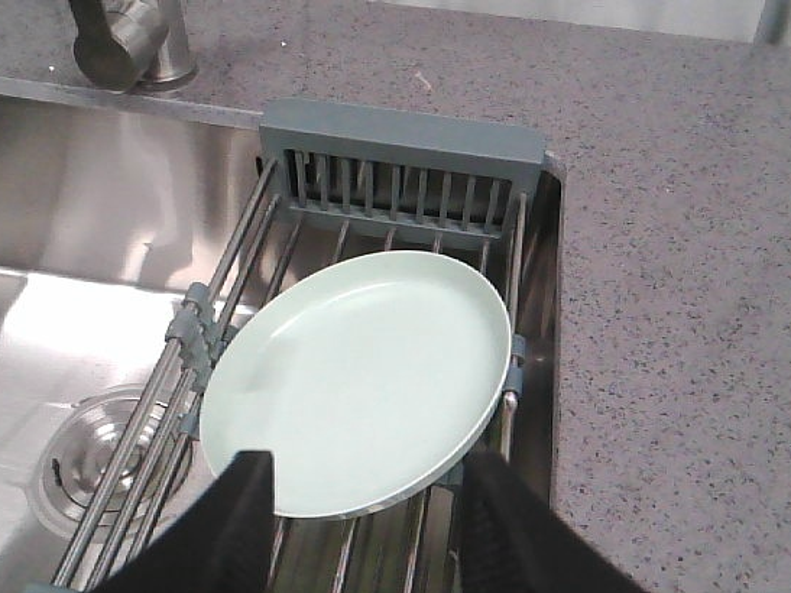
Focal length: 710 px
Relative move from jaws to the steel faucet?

5.5 in to the left, 2.8 in up, 14.2 in forward

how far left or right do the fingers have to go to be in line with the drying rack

1.4 in to the right

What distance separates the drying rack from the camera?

18.5 in

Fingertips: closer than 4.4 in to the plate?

No

